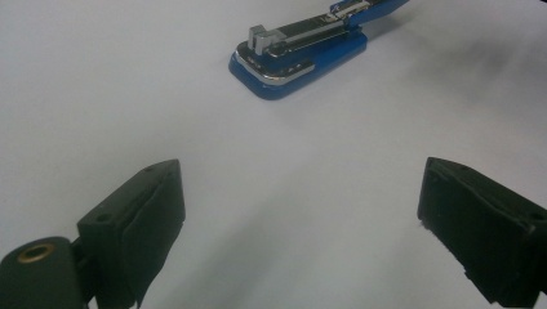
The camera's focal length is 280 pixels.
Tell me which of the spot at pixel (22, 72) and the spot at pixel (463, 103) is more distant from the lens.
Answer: the spot at pixel (463, 103)
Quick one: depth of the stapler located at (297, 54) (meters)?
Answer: 0.222 meters
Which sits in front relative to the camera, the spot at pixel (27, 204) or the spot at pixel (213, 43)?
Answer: the spot at pixel (27, 204)
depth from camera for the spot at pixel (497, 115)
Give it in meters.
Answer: 0.241 meters
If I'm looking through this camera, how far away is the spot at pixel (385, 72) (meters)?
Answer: 0.256 meters
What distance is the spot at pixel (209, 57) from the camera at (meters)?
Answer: 0.235 meters
